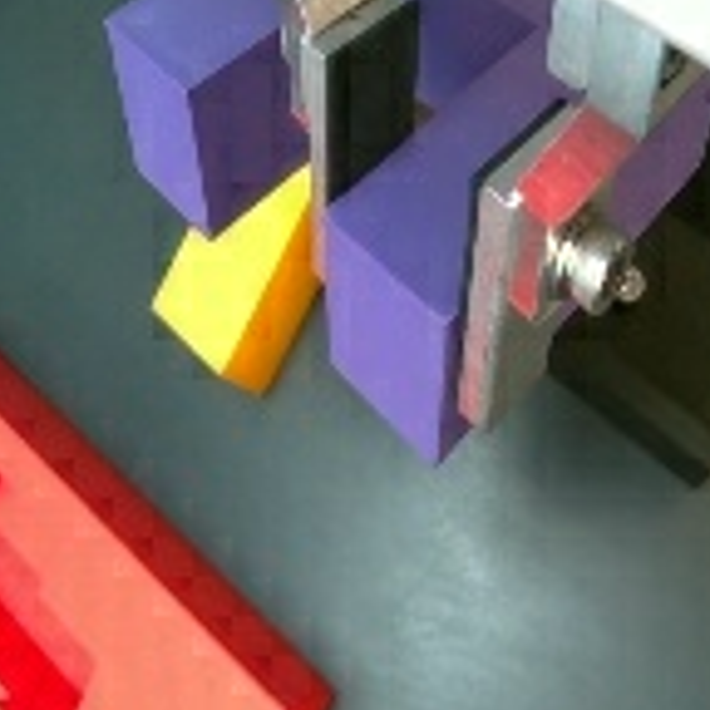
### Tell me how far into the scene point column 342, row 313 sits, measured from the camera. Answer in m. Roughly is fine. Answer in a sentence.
The distance between the lens and point column 342, row 313 is 0.16m.

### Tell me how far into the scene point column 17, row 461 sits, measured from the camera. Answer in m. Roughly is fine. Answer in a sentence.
The distance between the lens and point column 17, row 461 is 0.28m.

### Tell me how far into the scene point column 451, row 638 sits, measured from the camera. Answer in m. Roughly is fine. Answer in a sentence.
The distance between the lens and point column 451, row 638 is 0.28m.

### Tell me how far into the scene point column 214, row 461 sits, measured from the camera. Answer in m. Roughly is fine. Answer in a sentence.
The distance between the lens and point column 214, row 461 is 0.32m.

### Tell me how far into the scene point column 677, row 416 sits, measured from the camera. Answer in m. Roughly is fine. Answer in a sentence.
The distance between the lens and point column 677, row 416 is 0.22m.

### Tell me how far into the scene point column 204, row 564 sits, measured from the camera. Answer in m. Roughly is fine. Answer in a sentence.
The distance between the lens and point column 204, row 564 is 0.30m.

